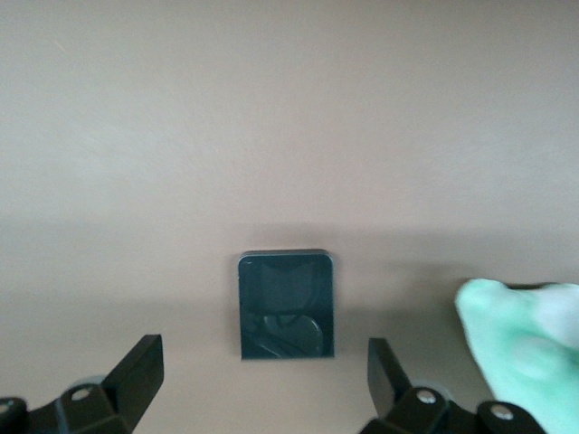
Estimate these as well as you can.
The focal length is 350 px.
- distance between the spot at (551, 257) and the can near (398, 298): no can in view
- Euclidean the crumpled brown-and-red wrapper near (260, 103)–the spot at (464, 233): can't see any crumpled brown-and-red wrapper
